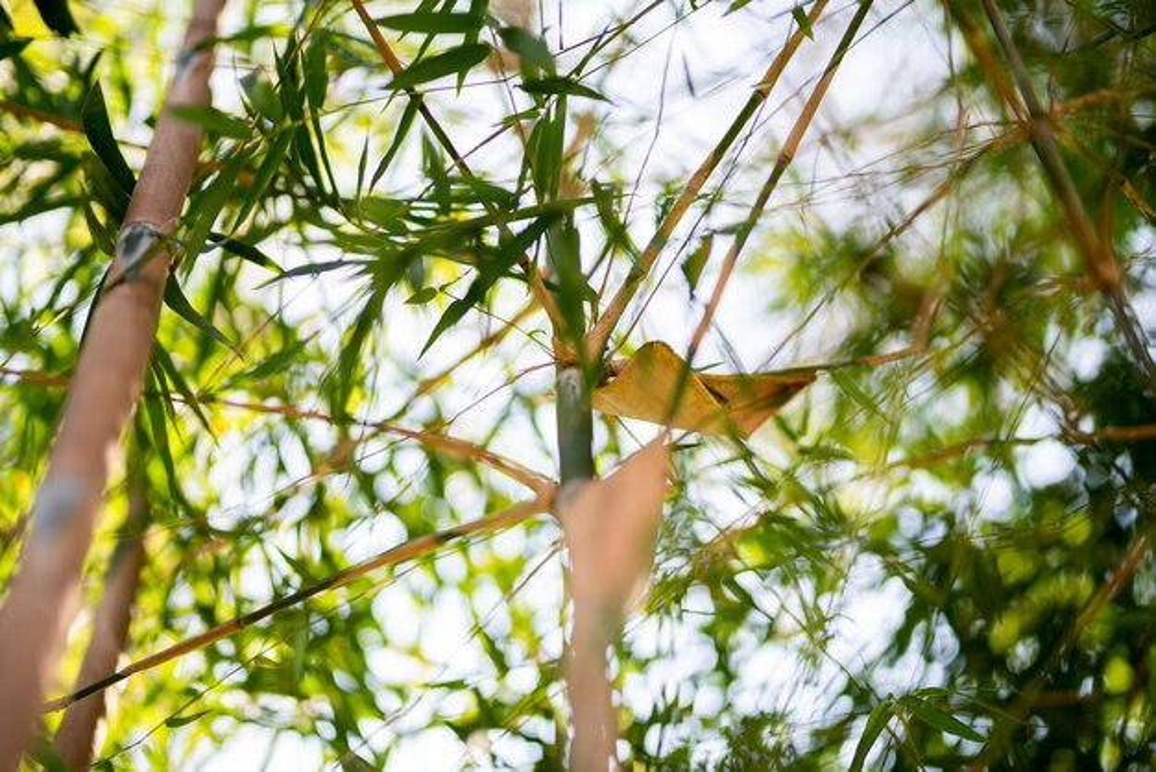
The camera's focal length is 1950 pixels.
1. Camera-to-tan bamboo stalk at (x=313, y=591) range? In metres, please.
roughly 1.78 metres
2. Give me the depth of the yellow bamboo leaf at (x=697, y=394). In metres, please.
roughly 1.75 metres
3. Between the yellow bamboo leaf at (x=697, y=394) and the tan bamboo stalk at (x=313, y=591), what's the distance? In metres, please.
roughly 0.39 metres
4. By how much does the camera's distance to pixel (x=815, y=274) exceed its distance to the narrow pointed leaf at (x=106, y=139)? In metres, please.
roughly 0.62 metres
5. Depth reading at the green bamboo leaf at (x=490, y=276)? In metres, please.
roughly 1.74 metres
6. Depth estimate for pixel (x=1153, y=170), please. In metres, please.
roughly 2.42 metres
7. Work out how far the narrow pointed leaf at (x=106, y=139) is from the green bamboo leaf at (x=490, y=276). In metres, please.
roughly 0.39 metres
8. For the log: distance between pixel (x=815, y=274) and pixel (x=85, y=488)? In metres, please.
roughly 1.19 metres
